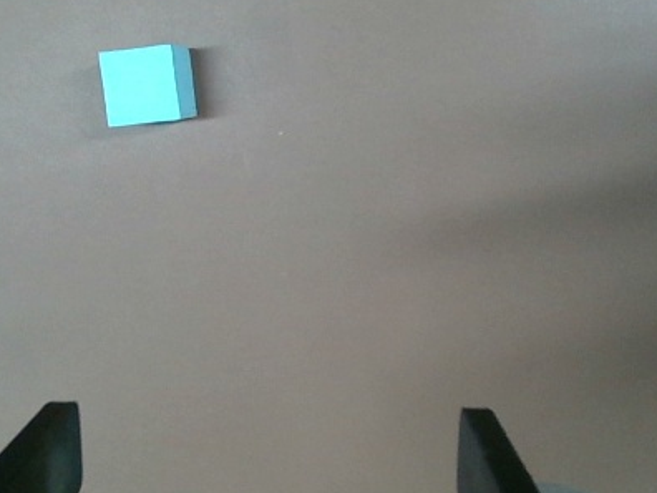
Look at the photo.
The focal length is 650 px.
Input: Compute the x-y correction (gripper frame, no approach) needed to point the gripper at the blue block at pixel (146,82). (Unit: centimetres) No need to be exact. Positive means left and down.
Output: (+12, -12)
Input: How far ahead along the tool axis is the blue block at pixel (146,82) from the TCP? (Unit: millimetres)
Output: 350
